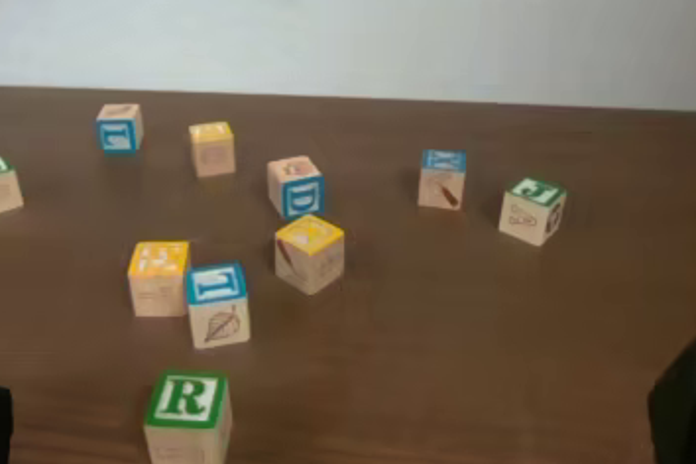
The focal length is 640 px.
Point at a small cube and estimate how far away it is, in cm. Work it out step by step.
Position in the image: (533, 205)
Endpoints: (522, 239), (542, 181)
Apparent size = √((542 - 522)² + (239 - 181)²) = 61 px
Actual size ≈ 4.0 cm
Depth = focal length × actual size / apparent size = 640 × 4.0 / 61 = 42.0 cm
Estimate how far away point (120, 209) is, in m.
0.456
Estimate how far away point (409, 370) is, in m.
0.322
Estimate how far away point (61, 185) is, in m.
0.484
